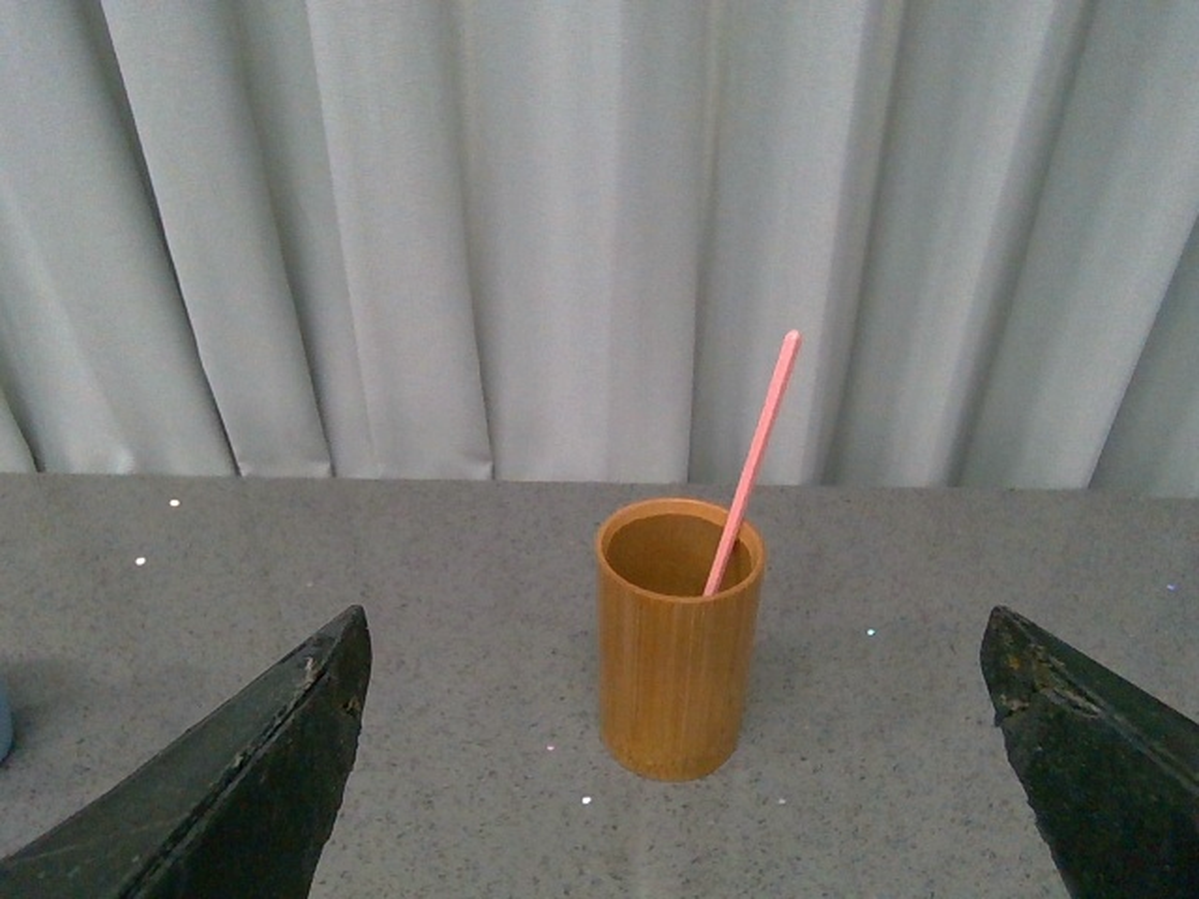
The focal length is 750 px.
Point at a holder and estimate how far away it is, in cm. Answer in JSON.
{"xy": [679, 637], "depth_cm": 34.3}
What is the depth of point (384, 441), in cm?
63.3
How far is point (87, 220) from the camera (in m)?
0.537
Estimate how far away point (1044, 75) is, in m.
0.494
